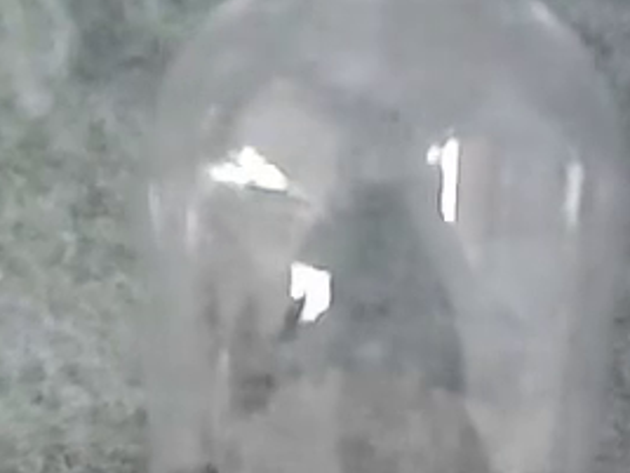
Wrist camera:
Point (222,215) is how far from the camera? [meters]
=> about 0.108 meters
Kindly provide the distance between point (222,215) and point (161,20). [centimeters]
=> about 2.0 centimeters
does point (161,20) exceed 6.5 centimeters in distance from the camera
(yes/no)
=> yes
